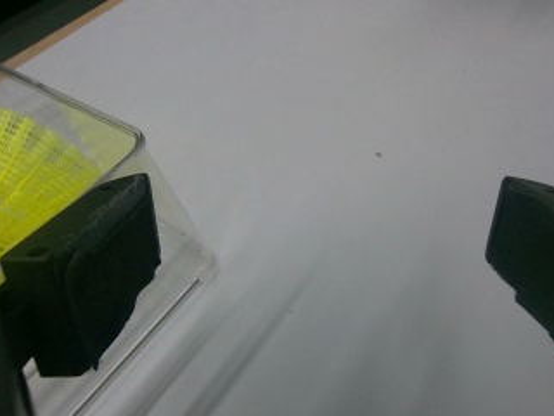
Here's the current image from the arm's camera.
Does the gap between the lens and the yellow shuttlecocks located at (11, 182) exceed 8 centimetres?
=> yep
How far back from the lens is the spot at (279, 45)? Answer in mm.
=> 308 millimetres
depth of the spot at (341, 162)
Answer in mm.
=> 210 millimetres
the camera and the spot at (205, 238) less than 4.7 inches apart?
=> nope
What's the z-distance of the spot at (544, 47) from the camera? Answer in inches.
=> 9.2 inches
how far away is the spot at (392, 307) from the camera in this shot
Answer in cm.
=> 15.1 centimetres
